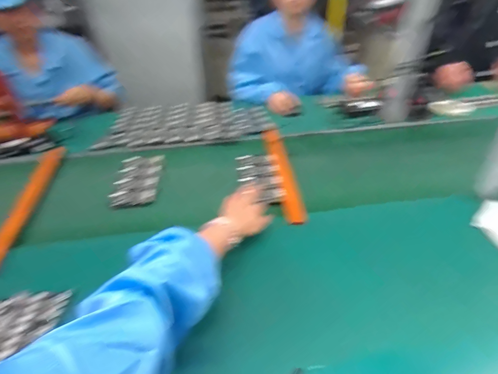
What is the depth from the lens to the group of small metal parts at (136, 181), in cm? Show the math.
Edge pixels: (110, 206), (164, 156)
True size across the view: about 19.9 cm
Apparent size = sqrt((164 - 110)^2 + (206 - 156)^2) = 74 px
Focal length: about 310 px
Depth = focal length * true size / apparent size = 310 * 19.9 / 74 = 83.4 cm
